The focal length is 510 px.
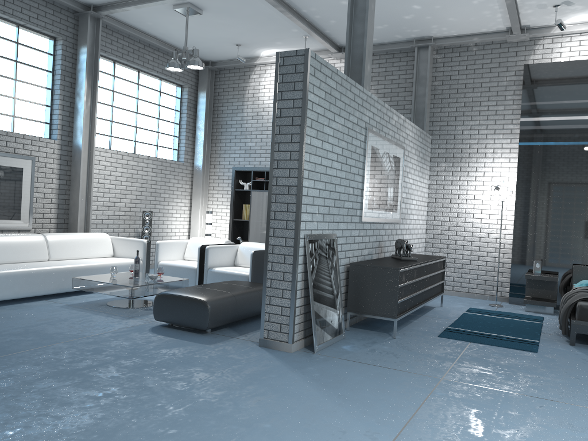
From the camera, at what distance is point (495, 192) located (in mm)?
7155

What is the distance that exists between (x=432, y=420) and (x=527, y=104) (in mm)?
5857

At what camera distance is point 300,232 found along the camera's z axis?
4202 millimetres

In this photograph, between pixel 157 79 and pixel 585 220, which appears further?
pixel 157 79

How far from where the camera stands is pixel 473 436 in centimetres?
276

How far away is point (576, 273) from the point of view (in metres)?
6.93

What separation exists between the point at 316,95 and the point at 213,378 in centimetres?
243

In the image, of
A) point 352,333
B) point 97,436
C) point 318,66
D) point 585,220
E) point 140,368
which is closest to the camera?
point 97,436

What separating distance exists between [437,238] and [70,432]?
656 centimetres

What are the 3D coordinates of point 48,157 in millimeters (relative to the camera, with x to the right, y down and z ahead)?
(-3497, -896, 7254)

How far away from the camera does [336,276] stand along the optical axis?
4.77 meters

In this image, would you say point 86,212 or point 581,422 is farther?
point 86,212

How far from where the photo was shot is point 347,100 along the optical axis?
4959mm

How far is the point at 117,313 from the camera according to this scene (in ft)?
17.4

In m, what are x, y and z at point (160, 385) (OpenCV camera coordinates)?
(-0.86, 1.06, 3.27)

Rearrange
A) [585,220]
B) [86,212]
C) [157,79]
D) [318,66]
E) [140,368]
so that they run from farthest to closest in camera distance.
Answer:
1. [157,79]
2. [86,212]
3. [585,220]
4. [318,66]
5. [140,368]

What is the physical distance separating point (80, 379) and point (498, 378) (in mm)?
2965

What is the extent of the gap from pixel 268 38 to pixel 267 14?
100cm

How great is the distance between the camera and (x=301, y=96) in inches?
165

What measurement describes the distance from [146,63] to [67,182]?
103 inches

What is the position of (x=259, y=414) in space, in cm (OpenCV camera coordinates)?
(-20, 110, 288)

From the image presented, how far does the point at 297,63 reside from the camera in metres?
4.21

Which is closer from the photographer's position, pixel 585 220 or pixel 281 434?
pixel 281 434
